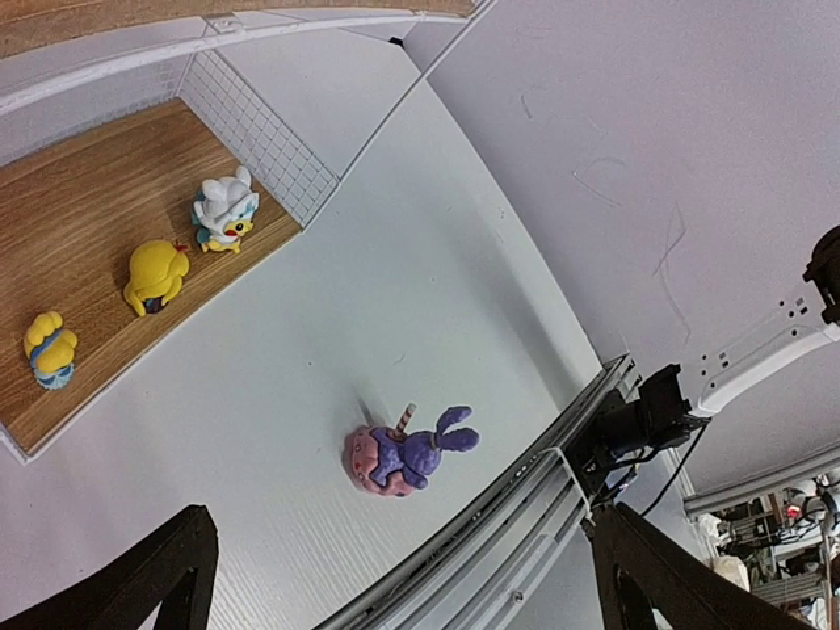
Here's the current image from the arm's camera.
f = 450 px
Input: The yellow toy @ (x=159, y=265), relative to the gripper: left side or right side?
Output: left
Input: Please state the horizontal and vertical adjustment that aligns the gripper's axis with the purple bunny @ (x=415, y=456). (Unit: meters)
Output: 0.005 to the right; 0.144 down
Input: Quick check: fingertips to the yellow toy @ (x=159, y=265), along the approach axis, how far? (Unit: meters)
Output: 0.162
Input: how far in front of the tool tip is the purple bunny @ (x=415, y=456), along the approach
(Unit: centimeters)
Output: 17.6
